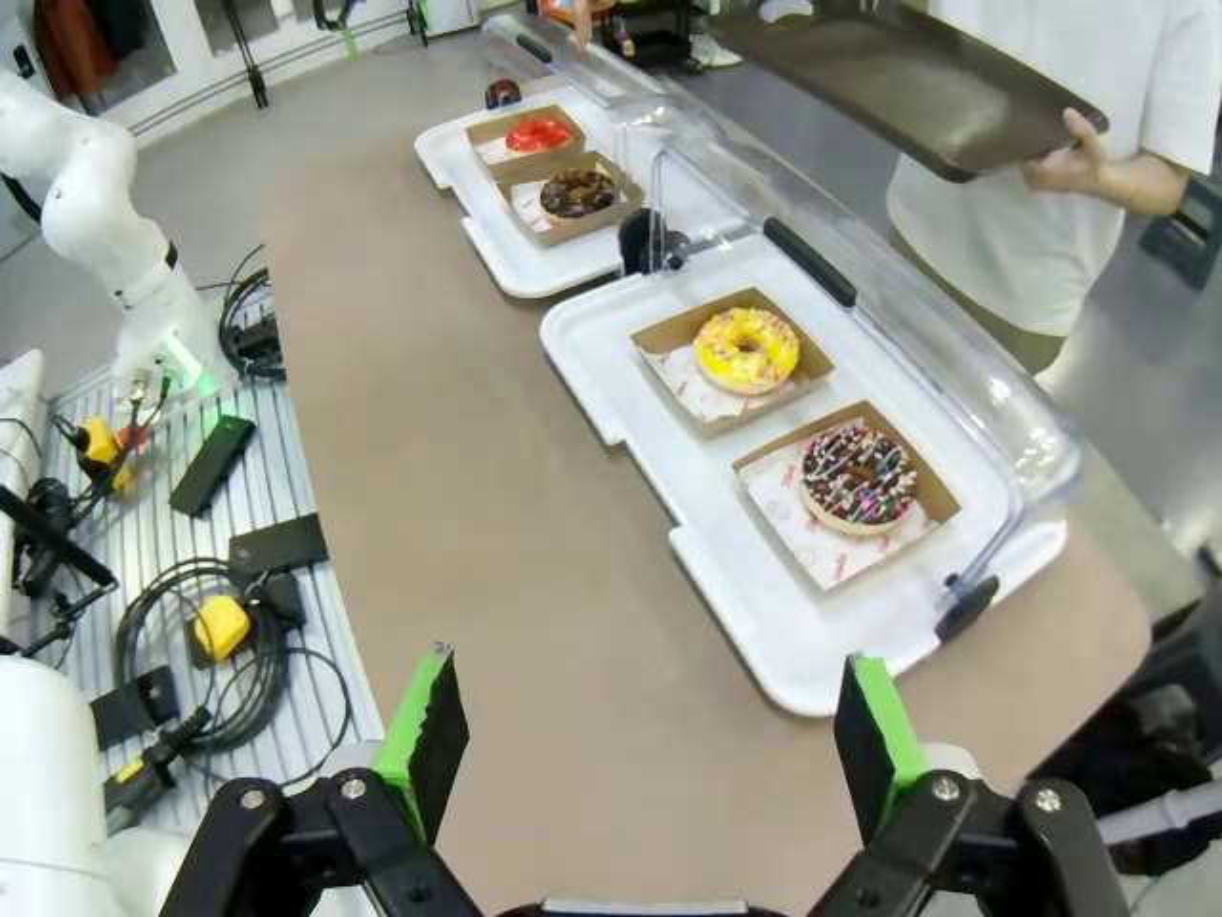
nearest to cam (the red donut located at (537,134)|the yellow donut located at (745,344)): the yellow donut
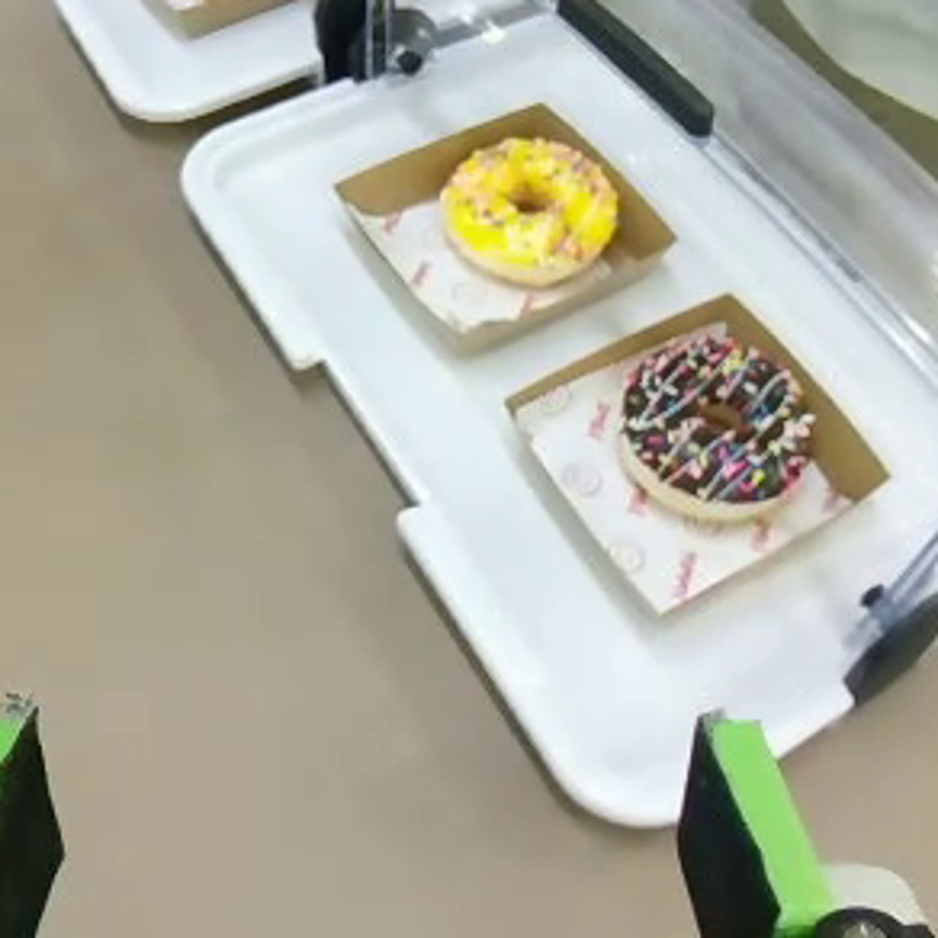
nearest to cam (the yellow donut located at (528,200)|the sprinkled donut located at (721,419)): the sprinkled donut
